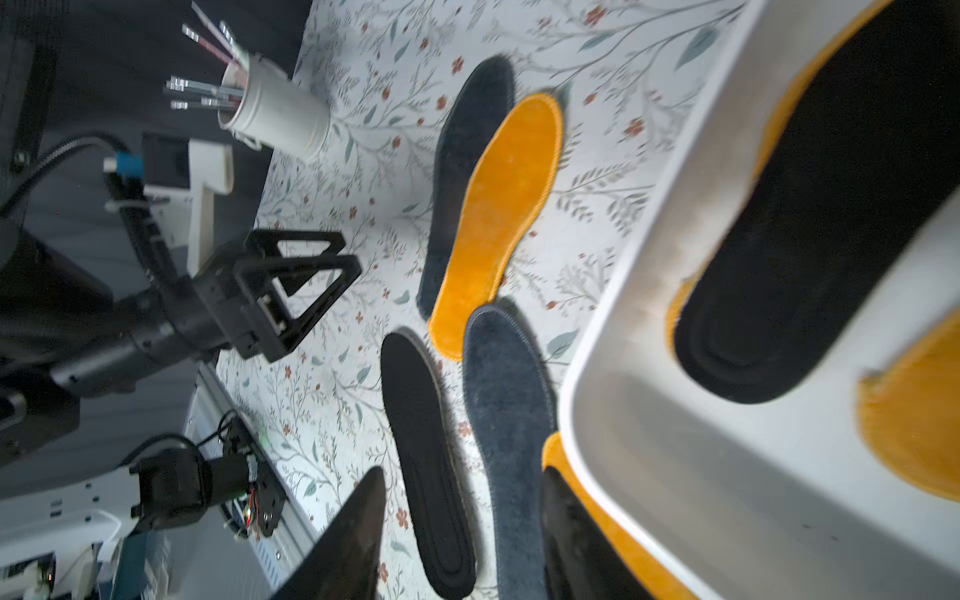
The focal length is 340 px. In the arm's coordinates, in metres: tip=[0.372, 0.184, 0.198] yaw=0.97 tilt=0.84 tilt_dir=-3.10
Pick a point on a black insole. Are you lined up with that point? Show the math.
Black insole: at (411, 388)
Spot straight below the gripper: (588, 420)
Error right in the picture: about -0.195 m
Error up in the picture: about 0.003 m
Picture right, in the arm's axes = (cos(yaw), sin(yaw)) = (cos(0.97), sin(0.97)) = (0.565, 0.825)
Picture up, in the arm's axes = (-sin(yaw), cos(yaw)) = (-0.825, 0.565)
Move = error right * picture right + error up * picture up = -0.195 * (0.565, 0.825) + 0.003 * (-0.825, 0.565) = (-0.113, -0.159) m
New position = tip + move = (0.372, 0.184) + (-0.113, -0.159) = (0.259, 0.025) m
Distance to move = sqrt((-0.113)^2 + (-0.159)^2) = 0.195 m
Lined up (within 0.02 m)? 0.195 >= 0.02, so no
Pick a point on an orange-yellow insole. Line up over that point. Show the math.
Orange-yellow insole: at (511, 182)
Spot straight below the gripper: (588, 420)
Error right in the picture: about -0.068 m
Error up in the picture: about 0.179 m
Picture right, in the arm's axes = (cos(yaw), sin(yaw)) = (cos(0.97), sin(0.97)) = (0.565, 0.825)
Picture up, in the arm's axes = (-sin(yaw), cos(yaw)) = (-0.825, 0.565)
Move = error right * picture right + error up * picture up = -0.068 * (0.565, 0.825) + 0.179 * (-0.825, 0.565) = (-0.186, 0.045) m
New position = tip + move = (0.372, 0.184) + (-0.186, 0.045) = (0.186, 0.229) m
Distance to move = sqrt((-0.186)^2 + 0.045^2) = 0.191 m
Already lined up (within 0.02 m)? 0.191 >= 0.02, so no
